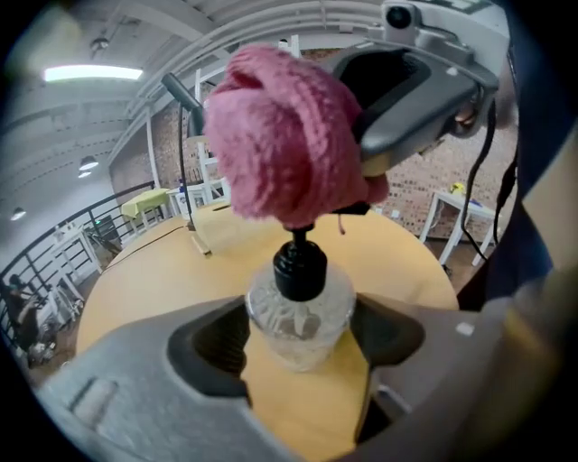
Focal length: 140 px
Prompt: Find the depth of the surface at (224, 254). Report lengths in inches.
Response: Roughly 10.9 in

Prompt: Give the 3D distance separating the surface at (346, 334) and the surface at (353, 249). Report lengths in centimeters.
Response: Roughly 18.2 cm

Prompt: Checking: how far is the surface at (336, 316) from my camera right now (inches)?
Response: Roughly 3.3 in

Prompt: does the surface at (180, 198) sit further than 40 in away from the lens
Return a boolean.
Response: False

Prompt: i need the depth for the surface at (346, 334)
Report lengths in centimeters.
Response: Roughly 13.7 cm

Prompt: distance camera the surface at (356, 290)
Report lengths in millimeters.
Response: Roughly 192 mm

